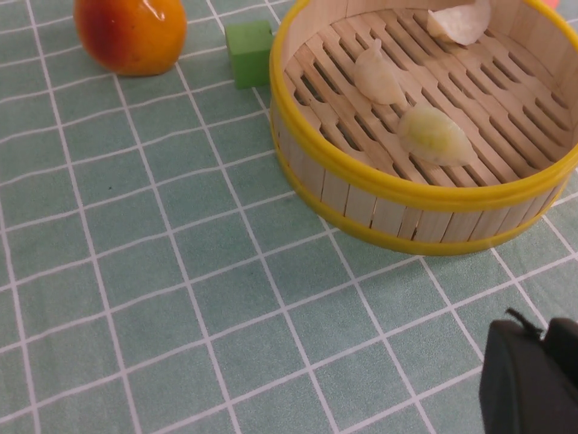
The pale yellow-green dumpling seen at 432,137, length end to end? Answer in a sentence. The maximum extent of the pale yellow-green dumpling seen at 432,137 is roughly 57 mm.
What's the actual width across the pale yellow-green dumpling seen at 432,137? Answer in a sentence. The pale yellow-green dumpling seen at 432,137 is roughly 31 mm across.
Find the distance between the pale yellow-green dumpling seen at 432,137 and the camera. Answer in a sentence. The picture puts the pale yellow-green dumpling seen at 432,137 at a depth of 354 mm.
